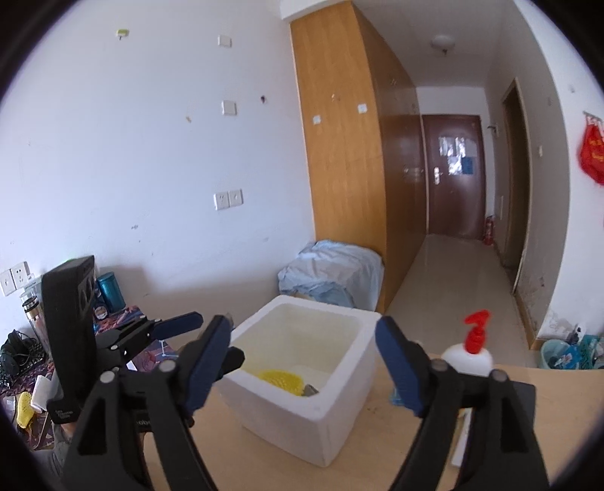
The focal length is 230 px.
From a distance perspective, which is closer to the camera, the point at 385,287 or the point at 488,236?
the point at 385,287

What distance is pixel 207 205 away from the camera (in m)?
1.07

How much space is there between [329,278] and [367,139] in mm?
933

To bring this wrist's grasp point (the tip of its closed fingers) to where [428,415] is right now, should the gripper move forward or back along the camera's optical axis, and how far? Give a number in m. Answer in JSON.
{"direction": "back", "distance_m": 0.074}

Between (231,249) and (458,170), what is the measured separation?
139.37 inches

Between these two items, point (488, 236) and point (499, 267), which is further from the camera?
point (488, 236)

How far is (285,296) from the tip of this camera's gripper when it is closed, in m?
0.25

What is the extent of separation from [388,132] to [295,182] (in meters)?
0.78

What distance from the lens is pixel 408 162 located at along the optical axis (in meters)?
1.99

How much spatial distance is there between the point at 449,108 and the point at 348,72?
2648 mm

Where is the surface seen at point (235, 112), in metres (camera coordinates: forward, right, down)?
(1.087, -0.377, -0.816)

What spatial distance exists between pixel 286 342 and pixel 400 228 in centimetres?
175.3

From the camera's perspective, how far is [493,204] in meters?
2.66

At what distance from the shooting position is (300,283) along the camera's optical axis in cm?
140.8

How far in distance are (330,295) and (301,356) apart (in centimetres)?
94.1

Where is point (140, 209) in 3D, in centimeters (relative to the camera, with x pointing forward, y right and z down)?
(79.4, -69.0, -20.3)

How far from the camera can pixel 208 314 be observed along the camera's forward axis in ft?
3.75

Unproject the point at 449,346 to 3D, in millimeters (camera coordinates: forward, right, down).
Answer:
(1259, 996, 605)

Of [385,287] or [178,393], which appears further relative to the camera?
[385,287]

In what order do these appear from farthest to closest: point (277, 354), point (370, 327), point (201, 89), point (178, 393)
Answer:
1. point (201, 89)
2. point (277, 354)
3. point (370, 327)
4. point (178, 393)

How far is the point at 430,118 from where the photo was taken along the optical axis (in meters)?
2.79

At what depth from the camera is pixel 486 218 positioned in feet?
9.17

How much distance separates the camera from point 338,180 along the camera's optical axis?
5.148 feet

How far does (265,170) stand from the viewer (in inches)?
52.97

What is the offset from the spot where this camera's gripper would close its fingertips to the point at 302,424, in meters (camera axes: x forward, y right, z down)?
(0.045, -0.001, 0.119)

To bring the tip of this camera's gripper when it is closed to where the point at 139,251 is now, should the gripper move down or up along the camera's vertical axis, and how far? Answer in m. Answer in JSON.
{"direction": "up", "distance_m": 0.060}

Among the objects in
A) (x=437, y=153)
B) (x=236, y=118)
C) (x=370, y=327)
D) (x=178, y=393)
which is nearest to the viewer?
(x=178, y=393)
